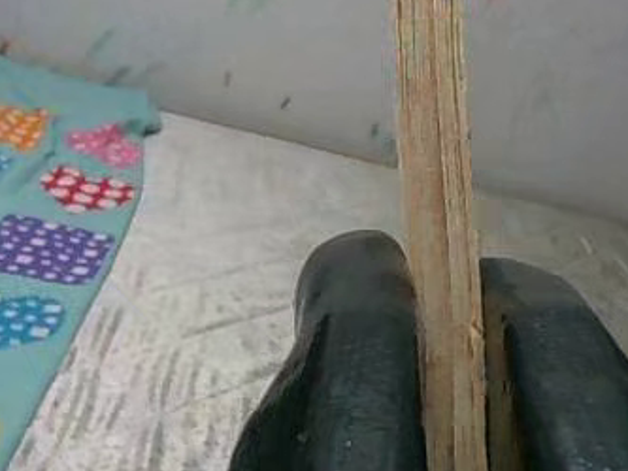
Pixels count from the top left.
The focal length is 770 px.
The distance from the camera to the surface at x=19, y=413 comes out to 67.1 centimetres.
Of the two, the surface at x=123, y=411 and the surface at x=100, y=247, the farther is the surface at x=100, y=247.
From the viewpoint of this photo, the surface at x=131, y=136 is 126.6 centimetres away.
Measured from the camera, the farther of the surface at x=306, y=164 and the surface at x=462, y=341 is the surface at x=306, y=164.
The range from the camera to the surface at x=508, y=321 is 7.2 centimetres.
